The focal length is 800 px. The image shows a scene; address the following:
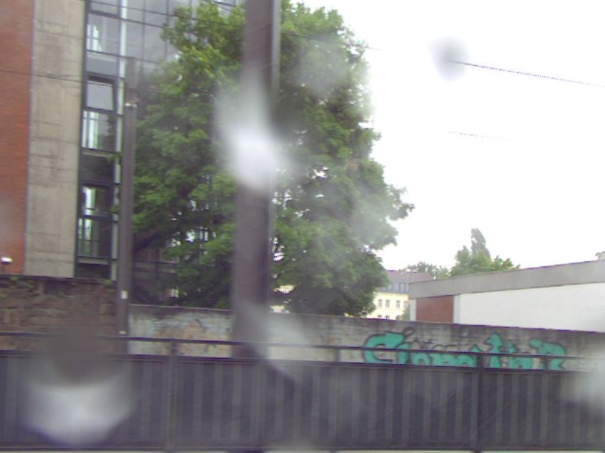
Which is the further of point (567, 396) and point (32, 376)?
point (567, 396)

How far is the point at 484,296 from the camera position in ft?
118

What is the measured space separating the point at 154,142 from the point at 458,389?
64.5 feet

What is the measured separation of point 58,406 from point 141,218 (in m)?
18.7

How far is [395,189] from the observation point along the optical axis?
26.2m

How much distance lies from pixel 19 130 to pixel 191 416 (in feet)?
60.2

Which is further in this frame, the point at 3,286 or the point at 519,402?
the point at 3,286

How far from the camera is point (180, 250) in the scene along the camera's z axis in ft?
89.7

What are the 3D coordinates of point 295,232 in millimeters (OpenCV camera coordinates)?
(-207, 164, 21780)

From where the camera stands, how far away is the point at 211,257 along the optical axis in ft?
86.5

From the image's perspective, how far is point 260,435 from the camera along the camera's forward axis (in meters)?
6.61

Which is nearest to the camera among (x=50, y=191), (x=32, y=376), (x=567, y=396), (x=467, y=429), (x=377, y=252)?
(x=32, y=376)

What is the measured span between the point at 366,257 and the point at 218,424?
17638mm

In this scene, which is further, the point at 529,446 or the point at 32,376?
the point at 529,446

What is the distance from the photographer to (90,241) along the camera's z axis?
97.4 feet

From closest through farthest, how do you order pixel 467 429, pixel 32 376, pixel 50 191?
pixel 32 376 < pixel 467 429 < pixel 50 191

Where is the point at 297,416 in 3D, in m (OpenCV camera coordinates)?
(-0.05, 1.53, 6.58)

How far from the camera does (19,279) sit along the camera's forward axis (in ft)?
48.0

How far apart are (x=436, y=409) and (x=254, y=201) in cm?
241

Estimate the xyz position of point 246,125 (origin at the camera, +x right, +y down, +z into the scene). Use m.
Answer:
(-0.48, -0.81, 6.86)

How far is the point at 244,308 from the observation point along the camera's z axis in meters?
6.67

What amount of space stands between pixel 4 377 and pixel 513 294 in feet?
101

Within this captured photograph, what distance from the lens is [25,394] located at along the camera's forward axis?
19.1 feet
